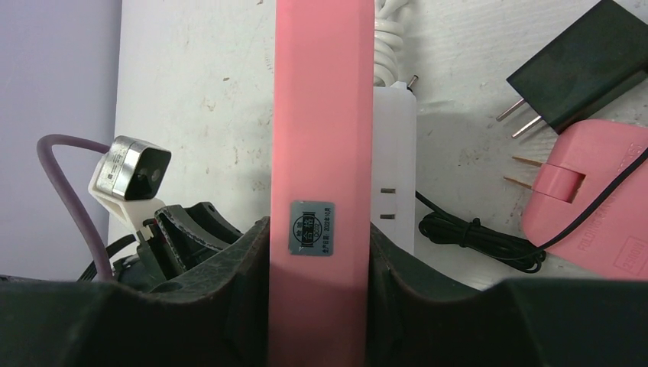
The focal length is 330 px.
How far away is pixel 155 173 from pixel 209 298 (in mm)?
232

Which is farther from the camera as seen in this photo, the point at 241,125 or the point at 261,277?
the point at 241,125

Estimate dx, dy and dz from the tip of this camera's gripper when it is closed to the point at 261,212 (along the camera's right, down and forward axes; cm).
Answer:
(-5.6, 1.1, 17.7)

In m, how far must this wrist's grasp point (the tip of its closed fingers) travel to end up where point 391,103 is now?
0.07

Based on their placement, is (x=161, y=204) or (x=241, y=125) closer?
(x=161, y=204)

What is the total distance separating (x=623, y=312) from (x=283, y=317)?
0.267 ft

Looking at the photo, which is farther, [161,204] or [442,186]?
[161,204]

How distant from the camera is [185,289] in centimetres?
6.9

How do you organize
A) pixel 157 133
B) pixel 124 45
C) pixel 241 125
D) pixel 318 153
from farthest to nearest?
pixel 124 45, pixel 157 133, pixel 241 125, pixel 318 153

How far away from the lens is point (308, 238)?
0.10m

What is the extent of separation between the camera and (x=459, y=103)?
0.20m

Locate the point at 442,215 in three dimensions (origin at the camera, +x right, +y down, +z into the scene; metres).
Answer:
(0.074, 0.020, 0.203)

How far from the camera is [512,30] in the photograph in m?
0.19

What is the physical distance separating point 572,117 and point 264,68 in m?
0.27

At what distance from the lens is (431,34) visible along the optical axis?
218mm

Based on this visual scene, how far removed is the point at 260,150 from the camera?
33.3 centimetres

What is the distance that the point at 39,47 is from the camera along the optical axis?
0.57 meters

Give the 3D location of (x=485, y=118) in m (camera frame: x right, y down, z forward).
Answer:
(0.096, -0.038, 0.193)

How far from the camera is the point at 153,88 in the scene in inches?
20.69

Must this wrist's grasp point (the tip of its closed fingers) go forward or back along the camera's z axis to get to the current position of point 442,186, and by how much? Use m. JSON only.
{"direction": "forward", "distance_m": 0.059}

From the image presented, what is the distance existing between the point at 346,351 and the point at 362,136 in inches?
2.46

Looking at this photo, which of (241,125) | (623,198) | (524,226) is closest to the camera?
(623,198)

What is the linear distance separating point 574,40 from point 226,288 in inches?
6.90

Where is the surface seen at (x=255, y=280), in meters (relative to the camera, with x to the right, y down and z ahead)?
(-0.019, 0.028, 0.094)

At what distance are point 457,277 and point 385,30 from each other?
172 millimetres

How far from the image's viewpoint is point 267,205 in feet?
1.06

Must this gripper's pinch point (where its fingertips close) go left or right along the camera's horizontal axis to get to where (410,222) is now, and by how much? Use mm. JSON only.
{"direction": "right", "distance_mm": 46}
